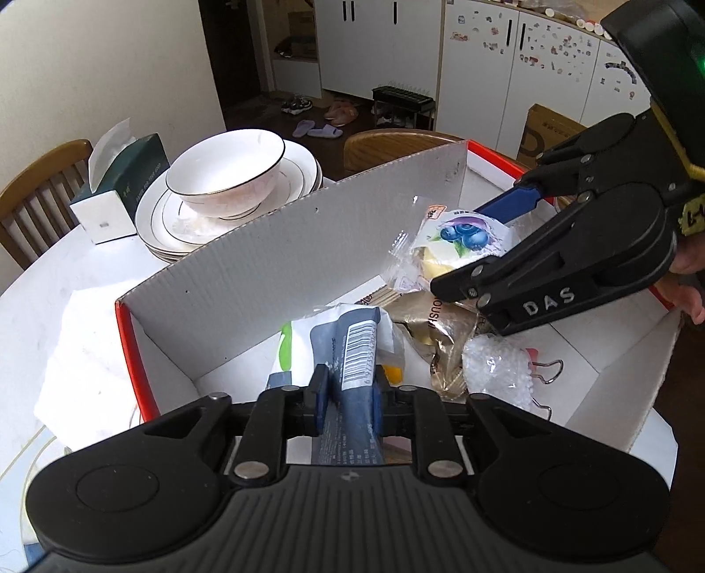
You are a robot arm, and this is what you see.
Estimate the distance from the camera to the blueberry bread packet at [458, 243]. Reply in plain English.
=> Close to 19.1 cm.
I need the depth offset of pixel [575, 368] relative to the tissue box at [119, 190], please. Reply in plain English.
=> About -7.7 cm.
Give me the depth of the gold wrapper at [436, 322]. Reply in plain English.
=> Its depth is about 21.3 cm.
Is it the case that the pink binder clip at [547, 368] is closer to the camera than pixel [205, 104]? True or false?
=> True
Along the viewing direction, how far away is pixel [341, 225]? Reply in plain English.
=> Maybe 22.2 cm.
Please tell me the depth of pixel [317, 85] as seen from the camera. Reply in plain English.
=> 220.2 cm from the camera.
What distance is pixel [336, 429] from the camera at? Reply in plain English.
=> About 10.9 cm from the camera.
